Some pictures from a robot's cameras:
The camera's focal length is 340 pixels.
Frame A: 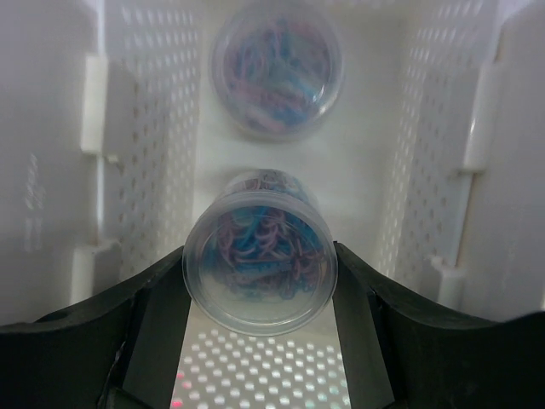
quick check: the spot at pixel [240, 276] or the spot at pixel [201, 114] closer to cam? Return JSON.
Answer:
{"value": "spot at pixel [240, 276]"}
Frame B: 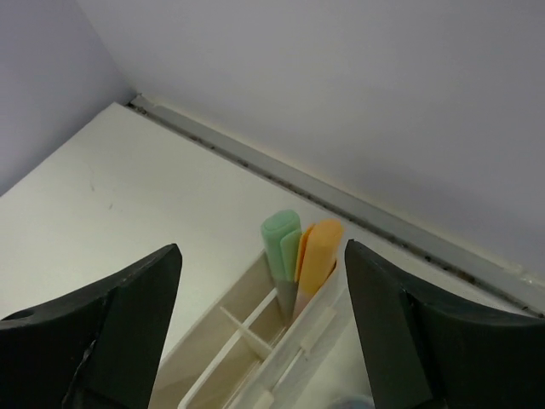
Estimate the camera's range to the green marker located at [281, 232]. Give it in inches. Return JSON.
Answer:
{"value_in": 7.1}
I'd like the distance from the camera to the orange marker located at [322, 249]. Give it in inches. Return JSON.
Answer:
{"value_in": 6.8}
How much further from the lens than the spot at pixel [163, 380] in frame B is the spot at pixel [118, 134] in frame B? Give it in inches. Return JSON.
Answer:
{"value_in": 13.7}
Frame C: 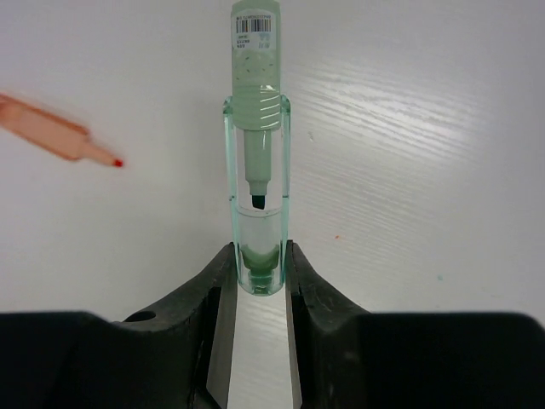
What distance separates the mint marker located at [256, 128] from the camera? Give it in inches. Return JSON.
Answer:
{"value_in": 5.1}
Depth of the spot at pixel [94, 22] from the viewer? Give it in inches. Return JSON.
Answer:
{"value_in": 9.5}
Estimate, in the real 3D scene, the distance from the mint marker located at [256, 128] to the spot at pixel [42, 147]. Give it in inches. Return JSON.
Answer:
{"value_in": 8.4}
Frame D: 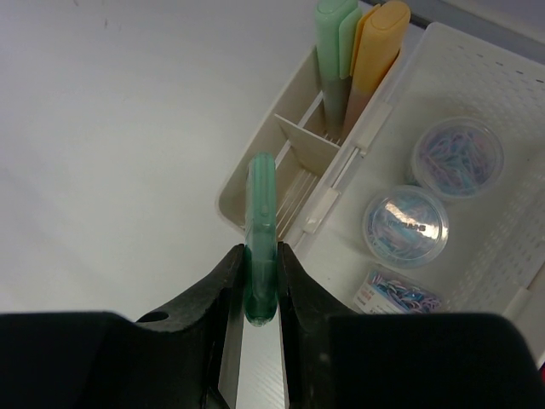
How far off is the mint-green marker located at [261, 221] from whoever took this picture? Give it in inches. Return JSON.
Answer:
{"value_in": 5.5}
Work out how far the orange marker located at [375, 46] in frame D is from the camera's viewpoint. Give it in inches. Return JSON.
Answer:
{"value_in": 6.0}
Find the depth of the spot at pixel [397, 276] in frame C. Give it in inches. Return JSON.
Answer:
{"value_in": 9.9}
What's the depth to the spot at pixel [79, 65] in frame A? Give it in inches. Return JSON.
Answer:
{"value_in": 4.4}
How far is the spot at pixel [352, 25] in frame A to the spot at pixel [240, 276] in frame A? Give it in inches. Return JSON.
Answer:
{"value_in": 5.9}
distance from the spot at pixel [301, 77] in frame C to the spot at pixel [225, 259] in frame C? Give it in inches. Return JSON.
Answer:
{"value_in": 6.5}
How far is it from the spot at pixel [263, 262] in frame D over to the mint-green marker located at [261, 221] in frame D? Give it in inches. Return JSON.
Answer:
{"value_in": 0.7}
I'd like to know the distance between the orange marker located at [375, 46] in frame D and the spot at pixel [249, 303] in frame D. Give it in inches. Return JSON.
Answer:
{"value_in": 4.9}
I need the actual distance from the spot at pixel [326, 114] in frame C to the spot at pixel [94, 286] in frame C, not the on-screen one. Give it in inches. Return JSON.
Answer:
{"value_in": 8.8}
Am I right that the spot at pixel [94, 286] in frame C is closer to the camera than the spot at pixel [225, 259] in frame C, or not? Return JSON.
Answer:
{"value": false}
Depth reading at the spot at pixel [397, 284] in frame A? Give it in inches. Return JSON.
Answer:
{"value_in": 3.8}
